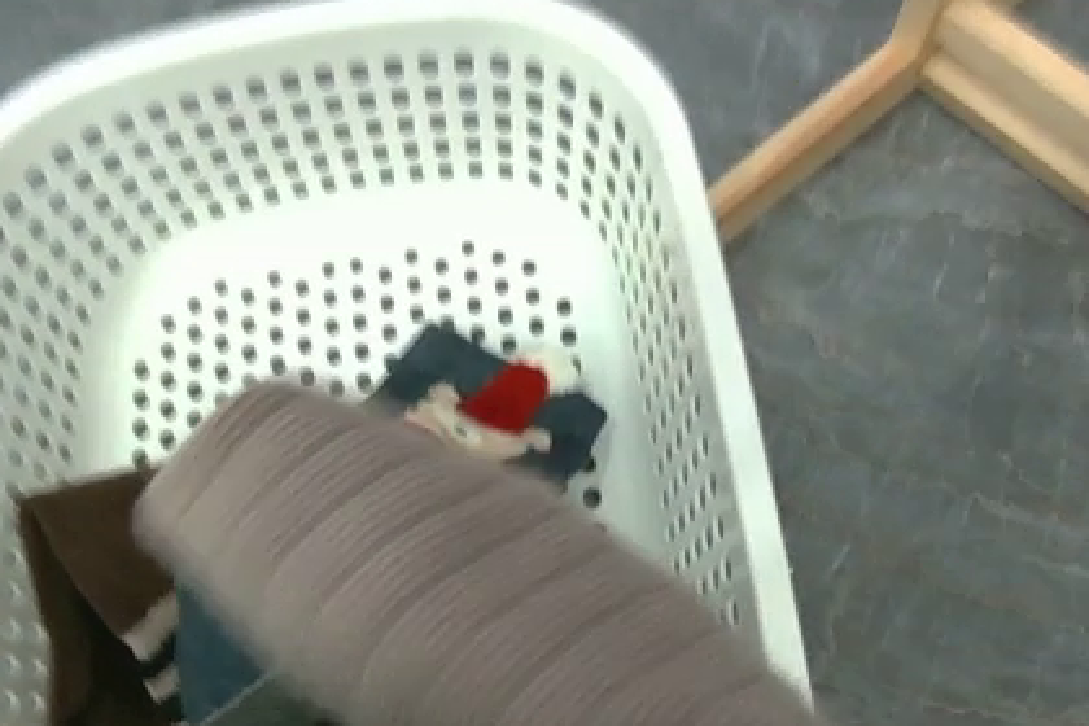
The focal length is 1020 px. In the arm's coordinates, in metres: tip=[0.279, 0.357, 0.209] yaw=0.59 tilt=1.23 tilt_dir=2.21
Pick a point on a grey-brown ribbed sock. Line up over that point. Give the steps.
Grey-brown ribbed sock: at (473, 641)
Spot straight below the gripper: (428, 602)
Gap right in the picture ≈ 0.014 m
Gap up in the picture ≈ -0.018 m
Picture right, in the arm's axes = (cos(yaw), sin(yaw)) = (cos(0.59), sin(0.59)) = (0.831, 0.556)
Picture up, in the arm's axes = (-sin(yaw), cos(yaw)) = (-0.556, 0.831)
Move = gap right · picture right + gap up · picture up = 0.014 · (0.831, 0.556) + (-0.018) · (-0.556, 0.831) = (0.022, -0.007) m
New position = tip + move = (0.279, 0.357) + (0.022, -0.007) = (0.301, 0.350) m
Length of the move = √(0.022² + (-0.007)²) = 0.023 m
Lined up before moving (within 0.02 m)? 0.023 ≥ 0.02, so no
